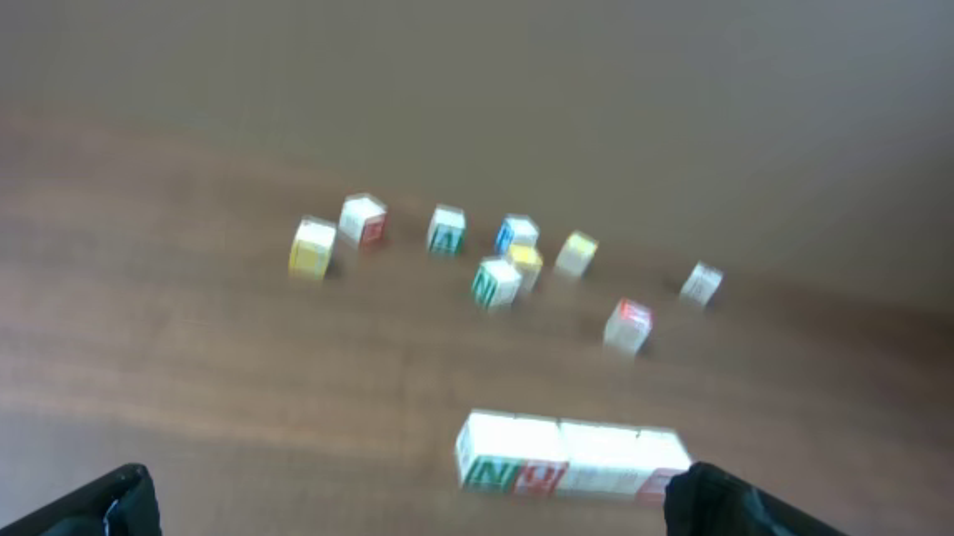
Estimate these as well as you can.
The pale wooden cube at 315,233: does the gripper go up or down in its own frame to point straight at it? For pointing at the pale wooden cube at 315,233, the required vertical shift in the gripper's frame is down.
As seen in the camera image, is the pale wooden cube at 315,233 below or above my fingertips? The pale wooden cube at 315,233 appears above the fingertips in the camera image.
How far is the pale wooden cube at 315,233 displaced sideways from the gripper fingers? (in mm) 87 mm left, more or less.
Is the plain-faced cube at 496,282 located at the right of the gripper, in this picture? Yep.
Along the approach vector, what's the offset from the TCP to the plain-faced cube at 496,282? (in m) Approx. 0.355 m.
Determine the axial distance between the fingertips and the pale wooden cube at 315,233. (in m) Approx. 0.347 m.
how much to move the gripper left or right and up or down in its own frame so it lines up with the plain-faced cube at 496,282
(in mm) Move the gripper 63 mm right and 118 mm down.
